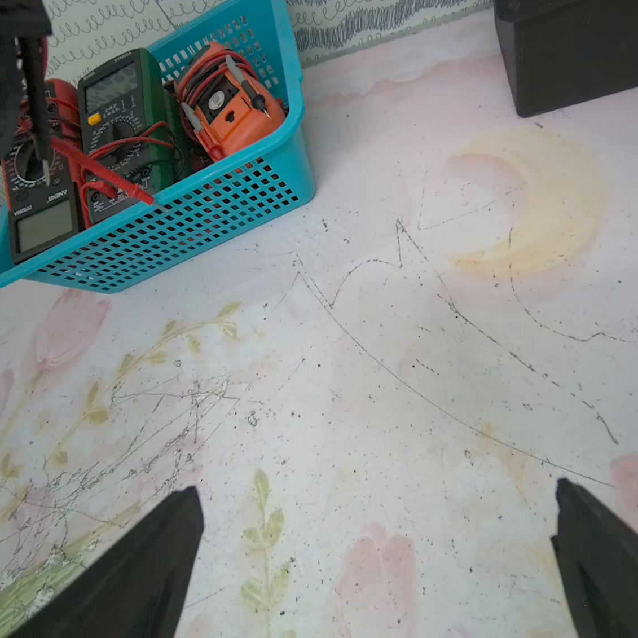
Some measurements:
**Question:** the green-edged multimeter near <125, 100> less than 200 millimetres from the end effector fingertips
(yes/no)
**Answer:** no

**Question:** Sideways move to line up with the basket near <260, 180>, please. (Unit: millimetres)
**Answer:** 104 millimetres to the left

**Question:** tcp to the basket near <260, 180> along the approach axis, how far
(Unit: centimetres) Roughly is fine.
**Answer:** 29 centimetres

